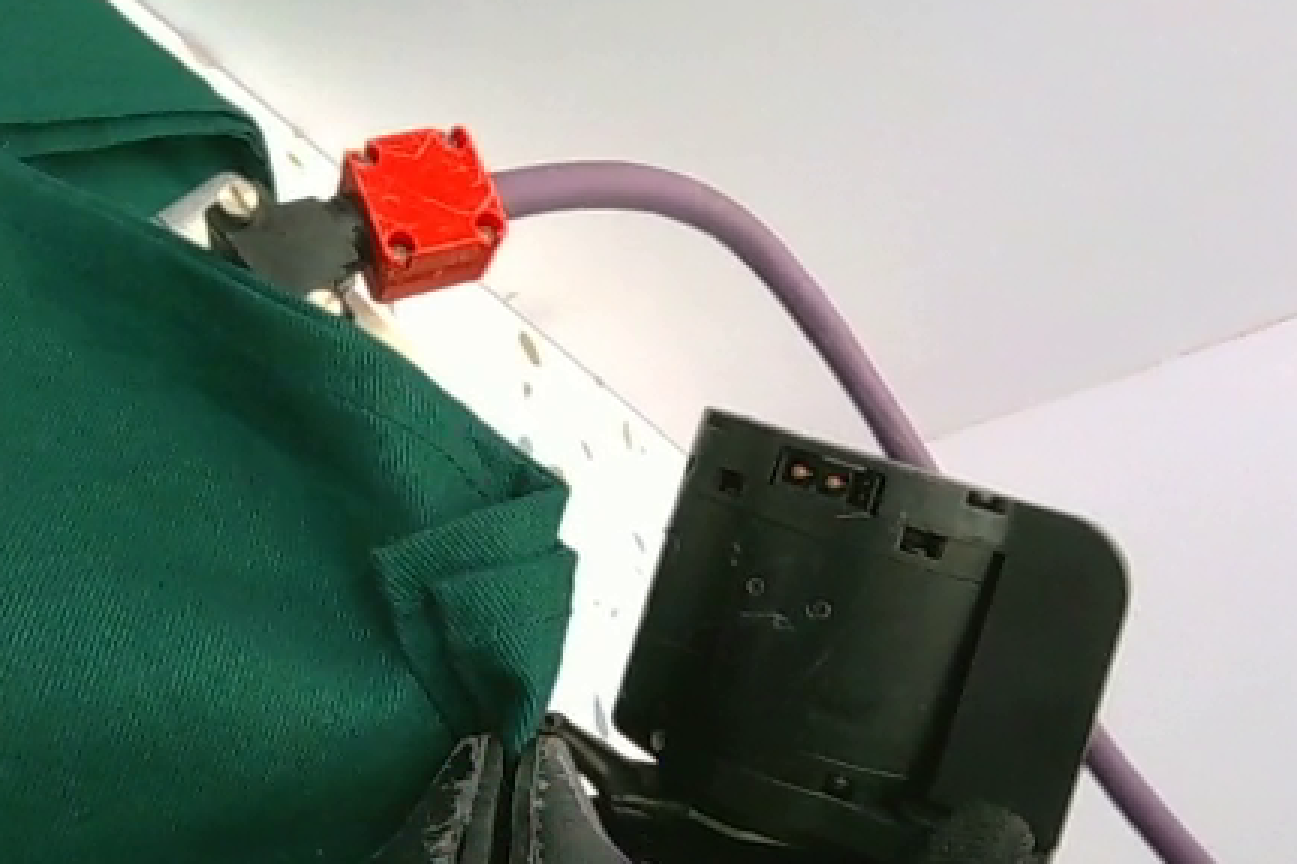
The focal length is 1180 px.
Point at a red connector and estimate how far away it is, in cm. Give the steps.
Position in the image: (419, 182)
Edges: (401, 132), (447, 285)
Size in pixels = sqrt((447 - 401)^2 + (285 - 132)^2) = 160 px
Physical size: about 2.1 cm
Depth = focal length * physical size / size in pixels = 1180 * 2.1 / 160 = 15.5 cm
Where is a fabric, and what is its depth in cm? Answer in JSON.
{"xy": [64, 594], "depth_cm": 14.8}
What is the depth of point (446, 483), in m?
0.153
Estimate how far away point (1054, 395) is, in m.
0.671
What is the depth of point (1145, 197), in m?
0.513
